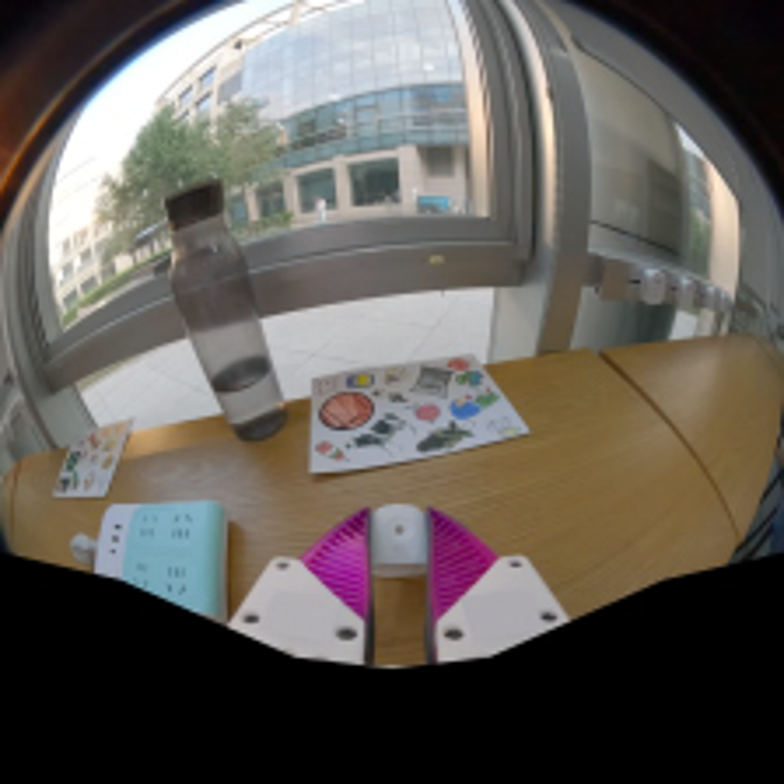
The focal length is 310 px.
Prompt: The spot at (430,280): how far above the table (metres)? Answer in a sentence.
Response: It's 0.095 metres up.

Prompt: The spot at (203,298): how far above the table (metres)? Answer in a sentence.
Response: It's 0.159 metres up.

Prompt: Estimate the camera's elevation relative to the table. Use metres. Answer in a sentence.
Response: The camera is at 0.214 metres.

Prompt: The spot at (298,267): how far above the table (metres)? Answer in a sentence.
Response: Its height is 0.138 metres.

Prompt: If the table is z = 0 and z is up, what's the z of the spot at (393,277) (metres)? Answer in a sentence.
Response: It's 0.106 metres up.

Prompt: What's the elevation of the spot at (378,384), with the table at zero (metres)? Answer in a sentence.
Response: Its height is 0.000 metres.

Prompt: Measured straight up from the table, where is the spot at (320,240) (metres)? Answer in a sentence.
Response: It's 0.162 metres up.

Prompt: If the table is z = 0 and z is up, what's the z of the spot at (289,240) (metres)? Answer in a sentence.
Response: It's 0.169 metres up.

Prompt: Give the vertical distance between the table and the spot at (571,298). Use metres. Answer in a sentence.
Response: Its height is 0.082 metres.

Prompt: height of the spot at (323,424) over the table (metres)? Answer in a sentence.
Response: Its height is 0.000 metres.

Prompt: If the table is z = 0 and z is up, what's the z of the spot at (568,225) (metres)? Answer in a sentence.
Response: Its height is 0.184 metres.

